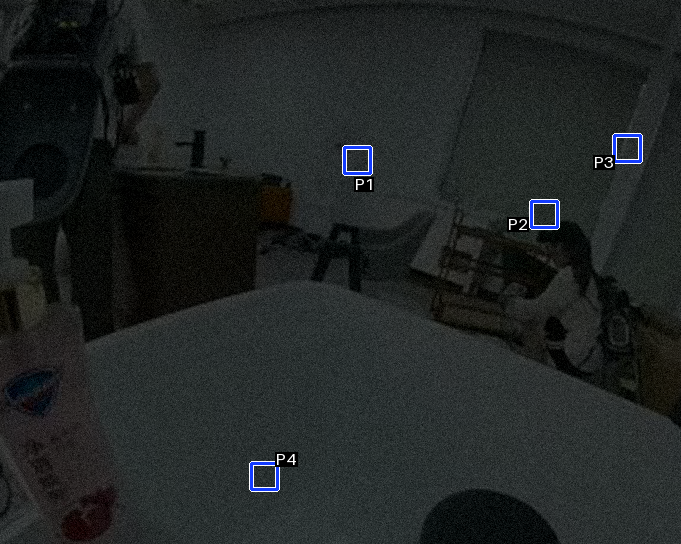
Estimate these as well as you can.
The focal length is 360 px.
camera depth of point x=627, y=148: 267 cm
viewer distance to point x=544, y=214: 322 cm
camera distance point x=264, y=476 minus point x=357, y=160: -347 cm
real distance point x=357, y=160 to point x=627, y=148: 275 cm
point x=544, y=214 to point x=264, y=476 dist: 343 cm
